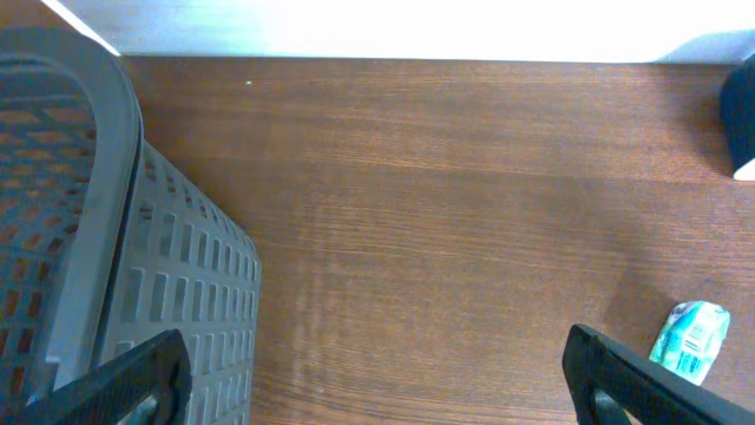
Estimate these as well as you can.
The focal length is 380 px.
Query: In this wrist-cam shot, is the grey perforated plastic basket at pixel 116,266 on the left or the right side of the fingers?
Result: Left, as far as I can tell.
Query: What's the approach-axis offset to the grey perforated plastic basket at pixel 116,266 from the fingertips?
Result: I'd say 68 millimeters.
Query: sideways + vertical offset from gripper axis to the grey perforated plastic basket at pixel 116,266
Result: You'd move 115 millimeters left and 22 millimeters down.
